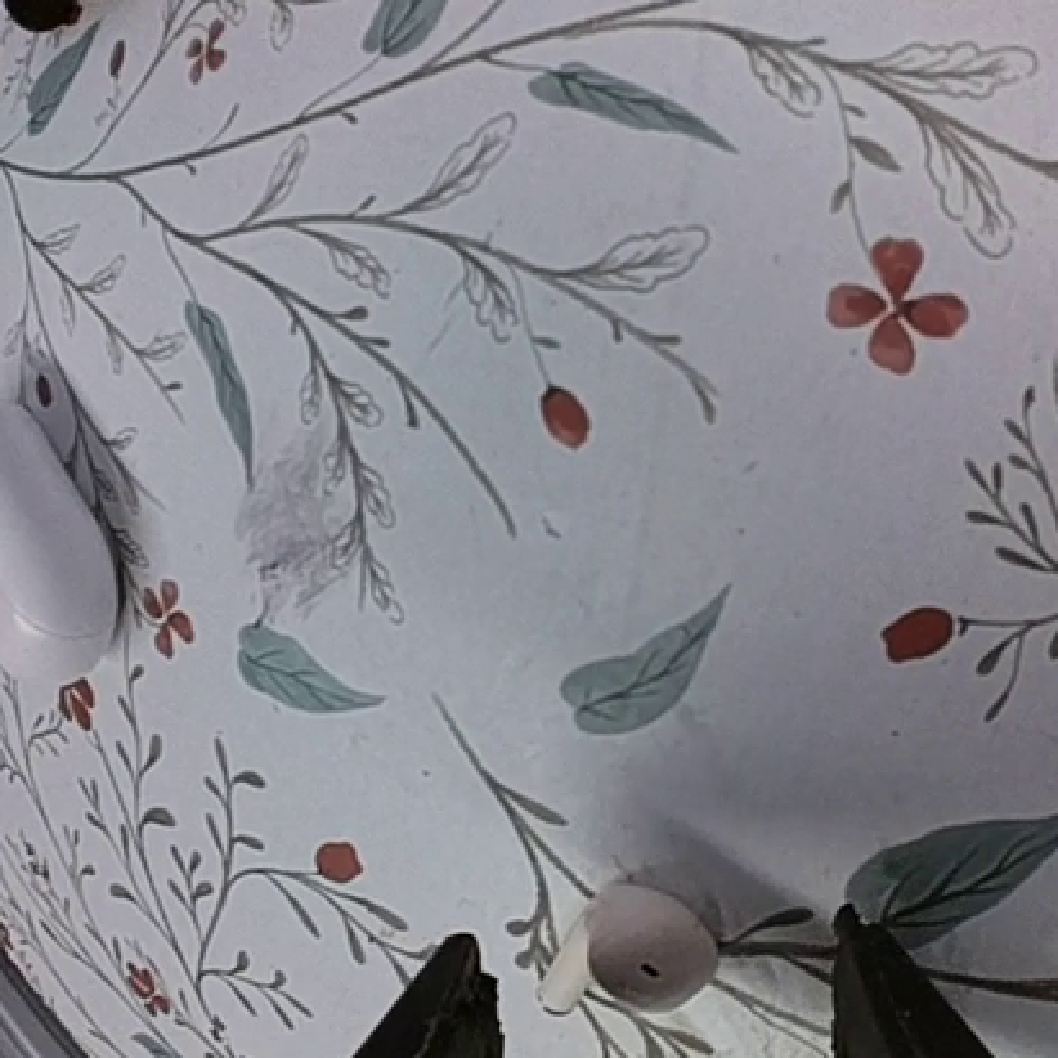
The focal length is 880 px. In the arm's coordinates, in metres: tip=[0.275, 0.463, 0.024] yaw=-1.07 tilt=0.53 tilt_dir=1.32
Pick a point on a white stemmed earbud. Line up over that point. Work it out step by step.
White stemmed earbud: pixel (634, 948)
Going straight down, the gripper lands at: (692, 929)
Gap right in the picture ≈ -0.007 m
Gap up in the picture ≈ -0.003 m
Picture right, in the arm's axes = (cos(yaw), sin(yaw)) = (cos(-1.07), sin(-1.07)) = (0.480, -0.877)
Picture up, in the arm's axes = (-sin(yaw), cos(yaw)) = (0.877, 0.480)
Move = gap right * picture right + gap up * picture up = -0.007 * (0.480, -0.877) + (-0.003) * (0.877, 0.480) = (-0.006, 0.005) m
New position = tip + move = (0.275, 0.463) + (-0.006, 0.005) = (0.269, 0.468) m
Distance to move = sqrt((-0.006)^2 + 0.005^2) = 0.008 m
Lined up before the move (within 0.02 m)? 0.008 < 0.02, so yes
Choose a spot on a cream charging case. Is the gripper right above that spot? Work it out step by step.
Cream charging case: pixel (21, 539)
Going straight down, the gripper lands at: (692, 929)
Gap right in the picture ≈ -0.123 m
Gap up in the picture ≈ 0.048 m
Picture right, in the arm's axes = (cos(yaw), sin(yaw)) = (cos(-1.07), sin(-1.07)) = (0.480, -0.877)
Picture up, in the arm's axes = (-sin(yaw), cos(yaw)) = (0.877, 0.480)
Move = gap right * picture right + gap up * picture up = -0.123 * (0.480, -0.877) + 0.048 * (0.877, 0.480) = (-0.017, 0.131) m
New position = tip + move = (0.275, 0.463) + (-0.017, 0.131) = (0.258, 0.594) m
Distance to move = sqrt((-0.017)^2 + 0.131^2) = 0.132 m
Lined up (within 0.02 m)? 0.132 >= 0.02, so no
